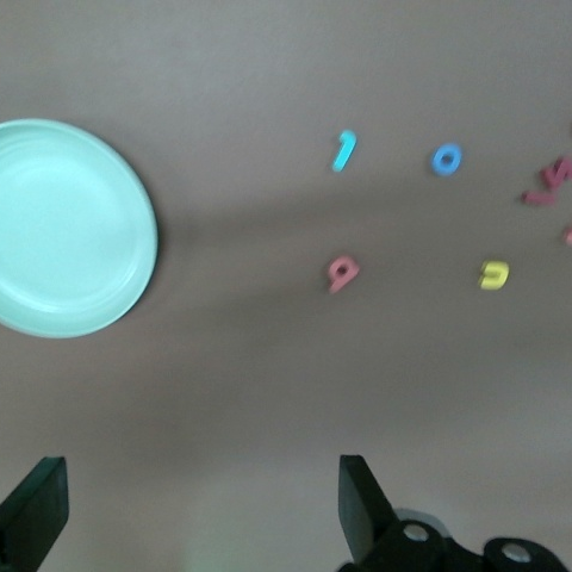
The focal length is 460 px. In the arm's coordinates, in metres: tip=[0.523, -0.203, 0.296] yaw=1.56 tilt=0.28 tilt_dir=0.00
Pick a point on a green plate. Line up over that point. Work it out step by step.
Green plate: at (45, 228)
Where the gripper would land: (221, 242)
Offset right in the image ≈ -0.163 m
Offset up in the image ≈ 0.018 m
Image right, in the arm's axes = (cos(yaw), sin(yaw)) = (cos(1.56), sin(1.56)) = (0.011, 1.000)
Image up, in the arm's axes = (-sin(yaw), cos(yaw)) = (-1.000, 0.011)
Move = offset right · image right + offset up · image up = -0.163 · (0.011, 1.000) + 0.018 · (-1.000, 0.011) = (-0.020, -0.163) m
Goal = tip + move = (0.523, -0.203) + (-0.020, -0.163) = (0.503, -0.366) m
Length of the move = √((-0.020)² + (-0.163)²) = 0.164 m
Lined up already (within 0.02 m)? 0.164 ≥ 0.02, so no
